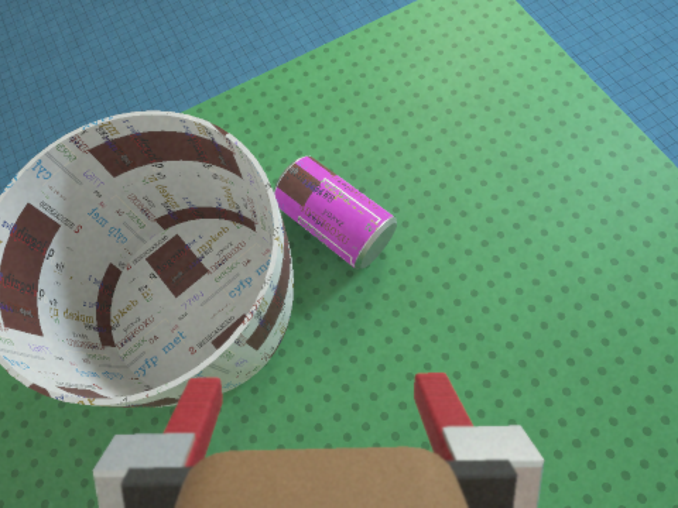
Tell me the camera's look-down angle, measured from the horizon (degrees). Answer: 69
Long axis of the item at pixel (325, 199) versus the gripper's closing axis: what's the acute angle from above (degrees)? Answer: 43
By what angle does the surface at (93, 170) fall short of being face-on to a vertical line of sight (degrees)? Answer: 88
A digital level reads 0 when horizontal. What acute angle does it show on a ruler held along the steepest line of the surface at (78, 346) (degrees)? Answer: 84
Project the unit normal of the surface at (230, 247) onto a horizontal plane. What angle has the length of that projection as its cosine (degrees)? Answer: 90
